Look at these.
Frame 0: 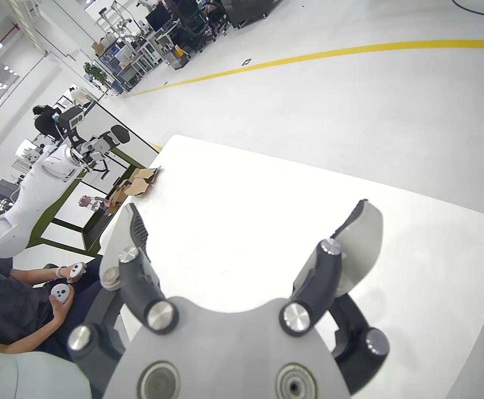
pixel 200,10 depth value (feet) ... 12
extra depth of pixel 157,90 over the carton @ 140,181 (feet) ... 11
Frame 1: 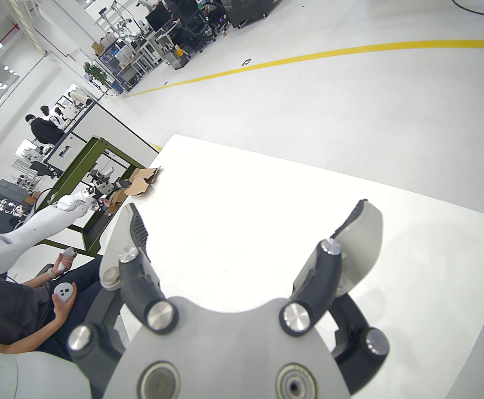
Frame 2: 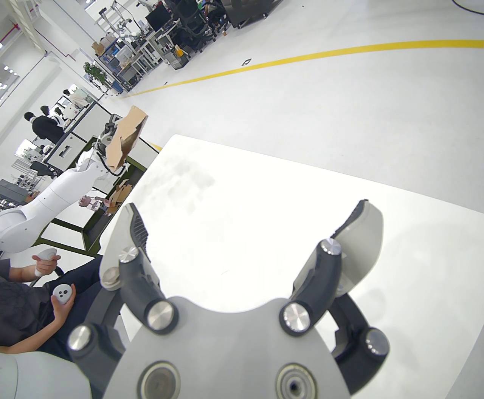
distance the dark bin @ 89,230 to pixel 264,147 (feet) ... 5
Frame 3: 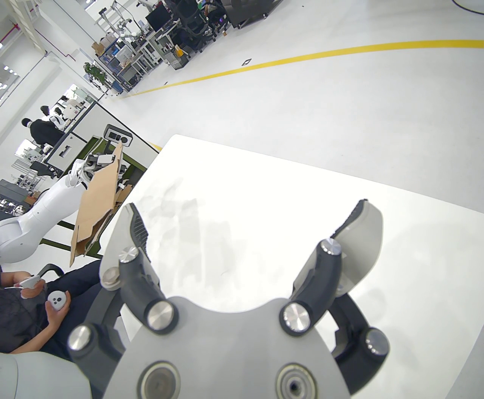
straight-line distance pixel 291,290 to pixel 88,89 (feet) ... 27
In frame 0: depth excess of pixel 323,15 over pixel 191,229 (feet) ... 6
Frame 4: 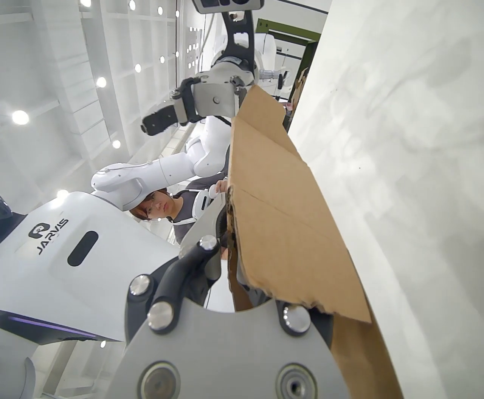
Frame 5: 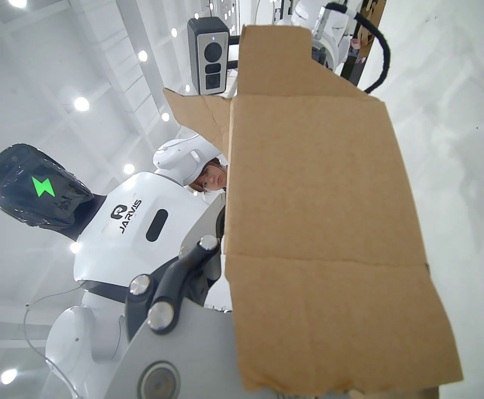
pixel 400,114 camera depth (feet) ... 1
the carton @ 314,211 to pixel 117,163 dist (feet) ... 17
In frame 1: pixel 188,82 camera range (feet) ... 11
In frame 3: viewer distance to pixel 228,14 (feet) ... 11
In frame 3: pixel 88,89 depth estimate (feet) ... 19
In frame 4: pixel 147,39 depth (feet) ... 17
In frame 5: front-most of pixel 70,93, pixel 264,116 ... pixel 264,116
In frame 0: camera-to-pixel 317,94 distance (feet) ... 5
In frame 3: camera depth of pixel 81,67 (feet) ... 18
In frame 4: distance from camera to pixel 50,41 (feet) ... 10
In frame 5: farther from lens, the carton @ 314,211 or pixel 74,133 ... pixel 74,133
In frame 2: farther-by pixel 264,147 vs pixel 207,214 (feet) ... 3
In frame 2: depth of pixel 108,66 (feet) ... 16
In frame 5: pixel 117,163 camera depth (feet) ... 14
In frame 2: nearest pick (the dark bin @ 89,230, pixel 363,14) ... dark bin @ 89,230
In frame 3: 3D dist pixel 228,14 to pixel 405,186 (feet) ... 14
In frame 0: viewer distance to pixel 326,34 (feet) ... 7
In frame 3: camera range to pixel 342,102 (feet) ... 5
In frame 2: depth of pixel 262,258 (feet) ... 1
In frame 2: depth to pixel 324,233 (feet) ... 1
